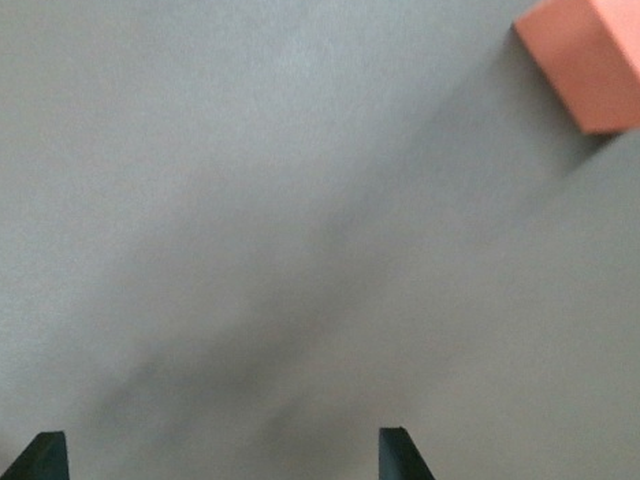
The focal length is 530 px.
Prompt: would 2 cm of forward travel leave the gripper short of the orange cube at (610, 37)
Return JSON.
Response: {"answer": true}

Prompt: The orange cube at (610, 37) — how much sideways and how much up or down to line up? Measure in cm. Return JSON. Count right and up as positive.
Response: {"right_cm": 13.5, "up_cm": 12.9}

